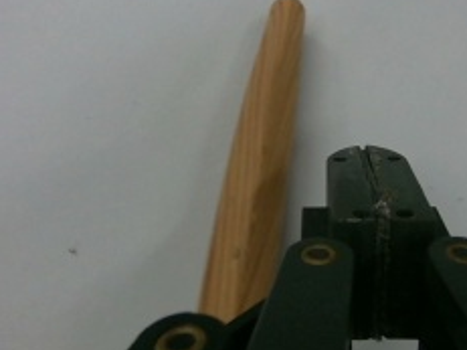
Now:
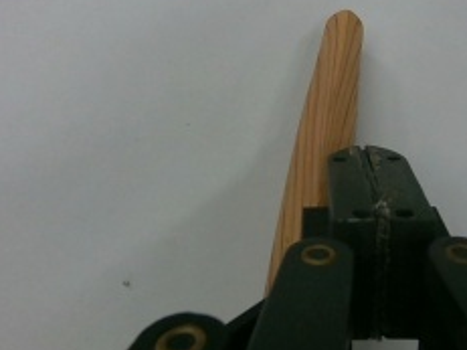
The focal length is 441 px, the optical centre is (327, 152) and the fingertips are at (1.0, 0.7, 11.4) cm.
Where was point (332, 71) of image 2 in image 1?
[272, 49]
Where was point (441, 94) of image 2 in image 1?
[377, 70]
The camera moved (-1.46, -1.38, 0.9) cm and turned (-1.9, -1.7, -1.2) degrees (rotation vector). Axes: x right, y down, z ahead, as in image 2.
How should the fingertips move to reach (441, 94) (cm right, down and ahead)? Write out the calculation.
Match in image 1: (377, 70)
Lens distortion: small
With the camera's turn undone = (377, 70) rotated by (1.9, 1.7, 1.2) degrees = (393, 56)
Disparity in x = 393 - 441 = -48 px
Pixels from centre = 393 - 327 = 66 px
Depth = (focal length * move right - pixels from centre * move ahead) / disparity = (441 * (-1.46) - 66 * 0.9) / (-48) = (-643.86 - 59.4) / (-48) = -703.26 / (-48) = 14.7 cm
Right of the camera = (x - centre x) * depth / focal length = (441 - 327) * 14.7 / 441 = 3.8 cm
Down from the camera = (y - centre y) * depth / focal length = (94 - 152) * 14.7 / 441 = -1.9 cm
From the fingertips = (right, down, depth) - fingertips = (3.8, -1.9, 14.7) - (1.0, 0.7, 11.4) = (2.8, -2.6, 3.3) cm
Between the fingers? no
